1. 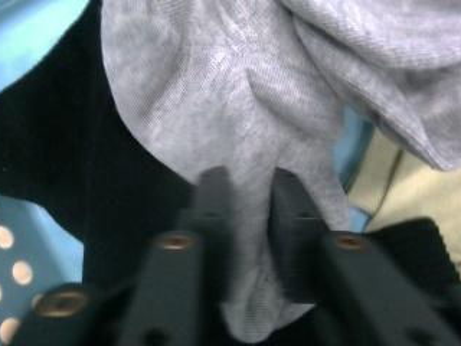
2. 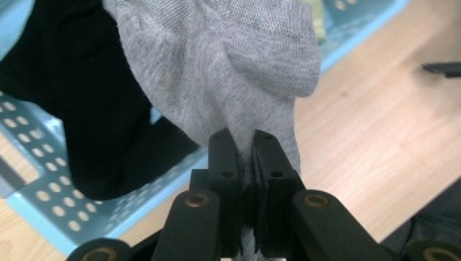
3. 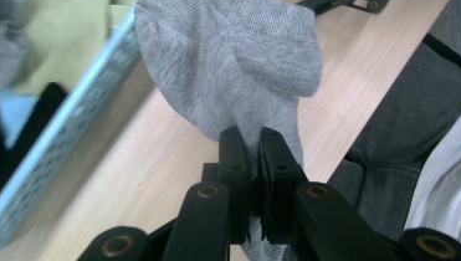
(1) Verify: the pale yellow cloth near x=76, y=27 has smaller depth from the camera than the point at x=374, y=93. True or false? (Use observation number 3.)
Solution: true
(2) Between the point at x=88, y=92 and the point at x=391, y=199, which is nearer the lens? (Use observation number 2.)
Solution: the point at x=88, y=92
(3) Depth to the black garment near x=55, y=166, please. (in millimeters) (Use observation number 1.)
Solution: ~111 mm
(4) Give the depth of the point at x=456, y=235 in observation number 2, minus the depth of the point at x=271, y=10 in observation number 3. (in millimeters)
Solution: 314 mm
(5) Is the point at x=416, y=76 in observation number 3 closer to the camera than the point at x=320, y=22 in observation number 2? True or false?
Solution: false
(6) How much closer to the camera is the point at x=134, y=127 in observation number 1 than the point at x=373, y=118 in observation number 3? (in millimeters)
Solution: 265 mm
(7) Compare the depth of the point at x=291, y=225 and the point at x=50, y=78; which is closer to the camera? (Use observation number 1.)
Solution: the point at x=291, y=225
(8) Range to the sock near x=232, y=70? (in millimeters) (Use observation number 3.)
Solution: ~98 mm
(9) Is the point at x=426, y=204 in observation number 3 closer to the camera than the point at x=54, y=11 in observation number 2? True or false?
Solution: false
